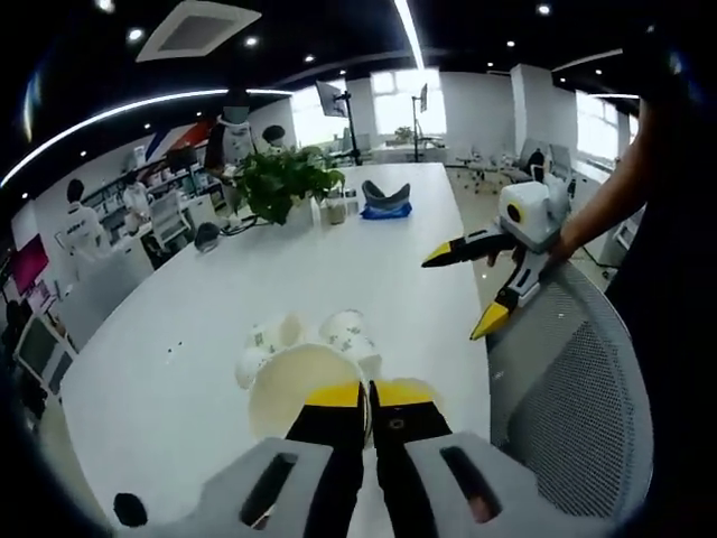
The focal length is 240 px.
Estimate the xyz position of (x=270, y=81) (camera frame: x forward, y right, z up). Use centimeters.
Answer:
(380.2, -211.5, 423.8)

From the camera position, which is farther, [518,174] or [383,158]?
[383,158]

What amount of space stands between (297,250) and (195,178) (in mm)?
3831

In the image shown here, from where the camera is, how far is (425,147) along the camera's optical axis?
2941mm

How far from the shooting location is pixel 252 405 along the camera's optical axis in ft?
0.34

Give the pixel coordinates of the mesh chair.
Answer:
(560, 392)

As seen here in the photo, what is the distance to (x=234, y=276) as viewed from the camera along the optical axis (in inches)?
24.19

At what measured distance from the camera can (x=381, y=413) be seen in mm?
75

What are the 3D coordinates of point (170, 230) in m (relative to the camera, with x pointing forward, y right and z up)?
(2.065, -2.258, 0.449)

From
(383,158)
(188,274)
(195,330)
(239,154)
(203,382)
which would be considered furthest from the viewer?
(383,158)

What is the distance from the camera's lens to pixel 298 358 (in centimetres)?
12.4

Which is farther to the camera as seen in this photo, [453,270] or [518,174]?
[518,174]

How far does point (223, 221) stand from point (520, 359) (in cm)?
124.0

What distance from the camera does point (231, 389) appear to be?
0.31 m

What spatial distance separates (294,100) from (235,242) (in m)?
5.54

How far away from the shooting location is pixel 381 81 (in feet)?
13.19

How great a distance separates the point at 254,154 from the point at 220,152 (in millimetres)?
761

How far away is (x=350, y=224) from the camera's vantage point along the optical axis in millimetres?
807
